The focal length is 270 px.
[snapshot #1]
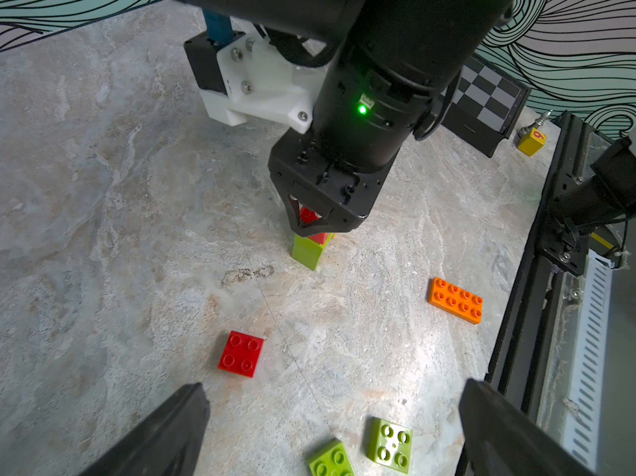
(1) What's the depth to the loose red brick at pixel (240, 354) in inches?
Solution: 9.7
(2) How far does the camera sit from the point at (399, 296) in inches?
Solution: 12.2
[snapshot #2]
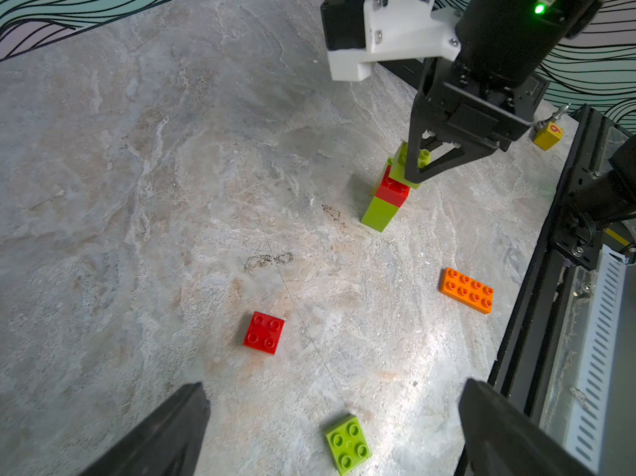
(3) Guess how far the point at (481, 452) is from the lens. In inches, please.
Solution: 3.1
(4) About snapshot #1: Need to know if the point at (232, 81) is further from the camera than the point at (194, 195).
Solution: No.
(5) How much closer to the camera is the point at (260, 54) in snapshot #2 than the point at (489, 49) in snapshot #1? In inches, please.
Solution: 5.1
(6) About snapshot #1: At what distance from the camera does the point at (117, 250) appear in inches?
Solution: 11.3
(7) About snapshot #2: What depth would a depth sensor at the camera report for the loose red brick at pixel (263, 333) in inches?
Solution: 10.3
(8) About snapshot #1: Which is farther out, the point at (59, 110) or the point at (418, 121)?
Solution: point at (59, 110)
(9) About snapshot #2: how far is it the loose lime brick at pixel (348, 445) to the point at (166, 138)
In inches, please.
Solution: 15.5
